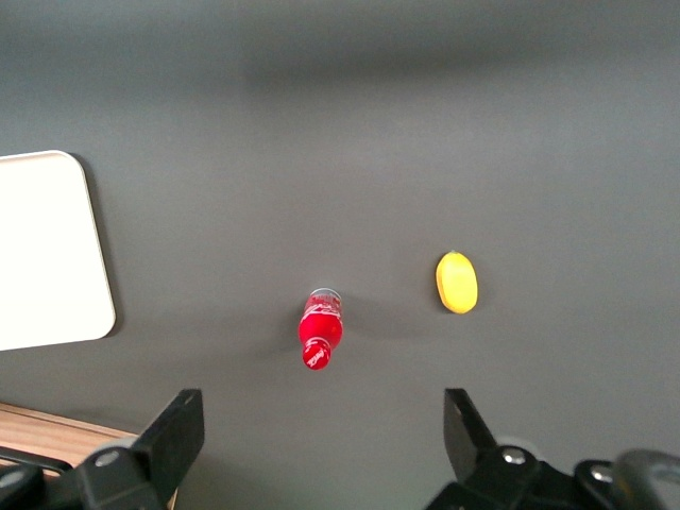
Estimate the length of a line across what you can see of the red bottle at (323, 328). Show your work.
Actual span ≈ 5.1 cm
Edges: (299, 328), (342, 328)
Span in pixels = 342 - 299 = 43 px
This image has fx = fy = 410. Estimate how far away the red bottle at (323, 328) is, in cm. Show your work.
Distance from the camera = focal length × actual span / span in pixels = 410 × 5.1 / 43 = 48.6 cm
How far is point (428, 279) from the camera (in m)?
0.591
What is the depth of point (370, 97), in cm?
55.9
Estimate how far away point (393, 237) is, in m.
0.584
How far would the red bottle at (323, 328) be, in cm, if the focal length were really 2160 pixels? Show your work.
Distance from the camera = focal length × actual span / span in pixels = 2160 × 5.1 / 43 = 256.2 cm
